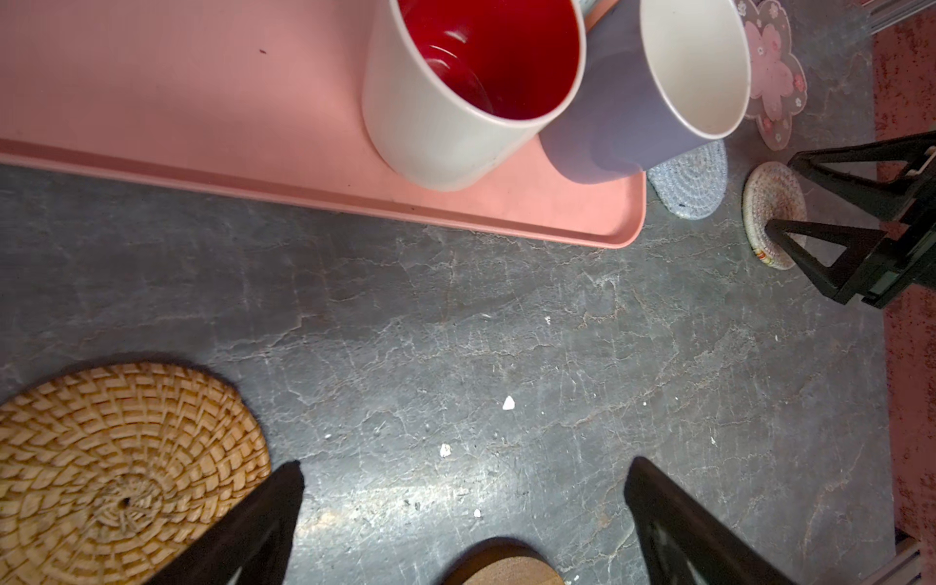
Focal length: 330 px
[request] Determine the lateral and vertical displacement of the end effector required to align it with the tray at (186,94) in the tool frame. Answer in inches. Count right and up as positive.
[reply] -4.9, 3.7
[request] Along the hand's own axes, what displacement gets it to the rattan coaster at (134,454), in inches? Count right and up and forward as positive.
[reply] -5.4, -1.2, 1.4
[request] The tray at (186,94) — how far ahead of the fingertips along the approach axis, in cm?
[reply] 11.3
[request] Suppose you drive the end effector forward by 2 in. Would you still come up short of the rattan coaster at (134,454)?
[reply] no
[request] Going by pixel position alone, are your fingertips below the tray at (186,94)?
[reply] yes
